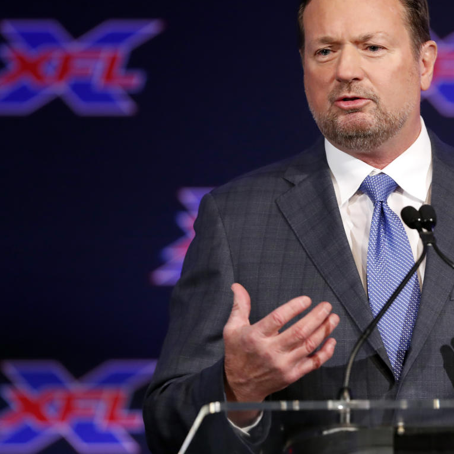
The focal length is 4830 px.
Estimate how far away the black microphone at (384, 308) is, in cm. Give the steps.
Edge pixels: (419, 219), (340, 417)
True size across the view ~ 24.3 cm
Size in the image = sqrt((419 - 340)**2 + (417 - 219)**2) = 213 px
Depth = focal length * true size / size in the image = 4830 * 24.3 / 213 = 551.0 cm
